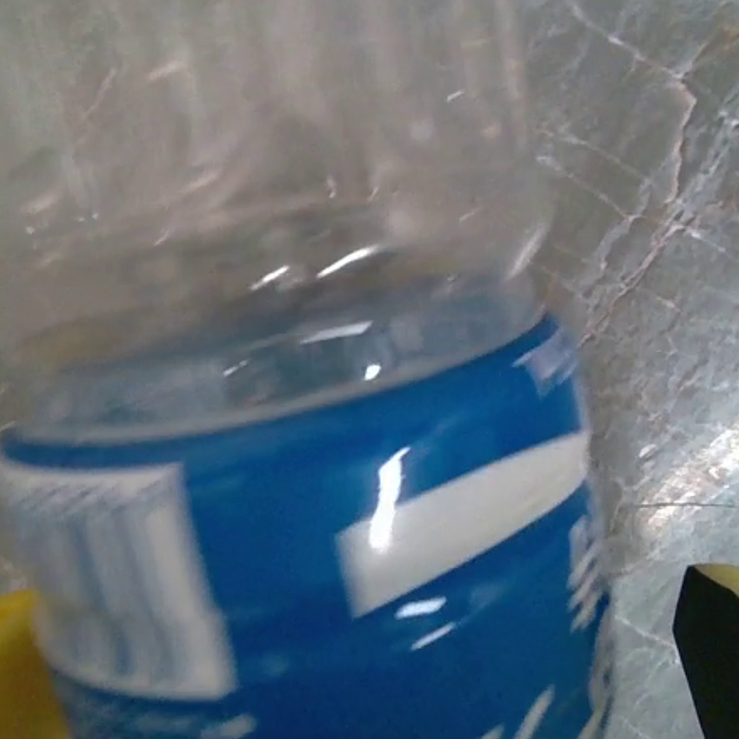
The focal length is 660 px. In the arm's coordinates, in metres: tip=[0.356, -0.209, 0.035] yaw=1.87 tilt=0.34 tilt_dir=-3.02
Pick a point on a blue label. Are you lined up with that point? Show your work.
Blue label: pixel (315, 589)
Spot straight below the gripper: (380, 599)
Error right in the picture ≈ -0.007 m
Error up in the picture ≈ 0.014 m
Picture right, in the arm's axes = (cos(yaw), sin(yaw)) = (cos(1.87), sin(1.87)) = (-0.295, 0.956)
Picture up, in the arm's axes = (-sin(yaw), cos(yaw)) = (-0.956, -0.295)
Move = error right × picture right + error up × picture up = -0.007 × (-0.295, 0.956) + 0.014 × (-0.956, -0.295) = (-0.011, -0.011) m
Goal = tip + move = (0.356, -0.209) + (-0.011, -0.011) = (0.345, -0.220) m
Length of the move = √((-0.011)² + (-0.011)²) = 0.016 m
Lined up (within 0.02 m)? 0.016 < 0.02, so yes
